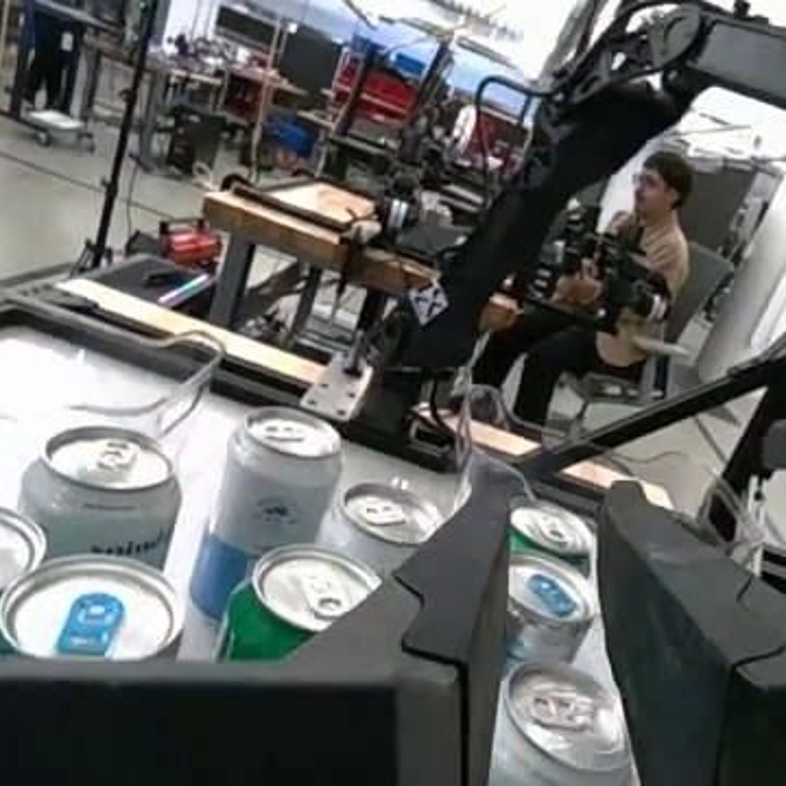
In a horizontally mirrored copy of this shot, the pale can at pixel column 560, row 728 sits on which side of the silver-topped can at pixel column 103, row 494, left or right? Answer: left
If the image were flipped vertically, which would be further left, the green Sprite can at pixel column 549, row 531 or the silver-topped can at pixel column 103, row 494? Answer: the silver-topped can
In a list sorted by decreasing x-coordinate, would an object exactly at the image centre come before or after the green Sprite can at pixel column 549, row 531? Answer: after
